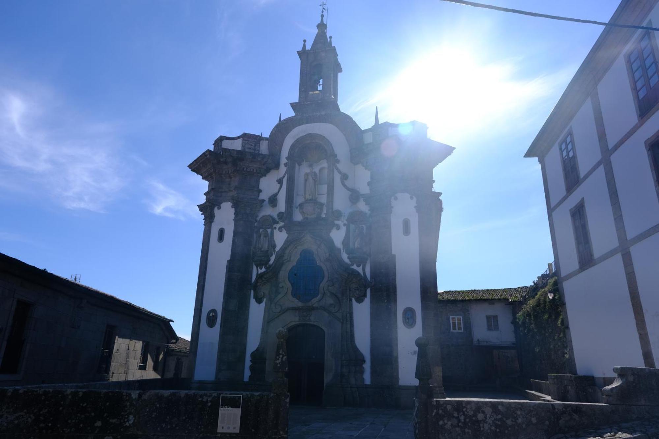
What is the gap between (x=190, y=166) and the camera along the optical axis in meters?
19.7

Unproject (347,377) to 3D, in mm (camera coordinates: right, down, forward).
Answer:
(614, 5325, 14828)

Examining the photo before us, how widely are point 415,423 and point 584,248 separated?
38.1ft

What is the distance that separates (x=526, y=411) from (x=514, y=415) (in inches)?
6.0

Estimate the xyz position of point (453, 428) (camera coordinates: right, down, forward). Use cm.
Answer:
(151, 256, 539)

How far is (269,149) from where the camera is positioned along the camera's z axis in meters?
19.0

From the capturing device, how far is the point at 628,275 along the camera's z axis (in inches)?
458

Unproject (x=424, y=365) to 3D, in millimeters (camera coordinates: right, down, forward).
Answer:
(1368, 2101, 6352)

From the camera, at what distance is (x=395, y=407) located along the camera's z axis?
1410 centimetres

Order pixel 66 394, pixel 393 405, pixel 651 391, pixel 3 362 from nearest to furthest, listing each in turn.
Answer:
pixel 651 391, pixel 66 394, pixel 3 362, pixel 393 405

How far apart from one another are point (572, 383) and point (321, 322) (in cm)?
801

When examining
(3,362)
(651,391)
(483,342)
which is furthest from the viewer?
(483,342)

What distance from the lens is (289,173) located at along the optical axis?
1823 cm

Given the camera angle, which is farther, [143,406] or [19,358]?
[19,358]

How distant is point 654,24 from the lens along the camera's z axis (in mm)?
10422

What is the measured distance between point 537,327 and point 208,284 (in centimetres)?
1466

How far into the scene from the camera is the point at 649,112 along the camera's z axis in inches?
416

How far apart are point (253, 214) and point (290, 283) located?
10.8ft

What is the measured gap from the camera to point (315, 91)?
20.3m

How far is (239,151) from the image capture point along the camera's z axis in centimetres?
1820

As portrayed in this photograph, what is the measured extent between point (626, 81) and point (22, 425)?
1487cm

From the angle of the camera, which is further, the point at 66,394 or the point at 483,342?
the point at 483,342
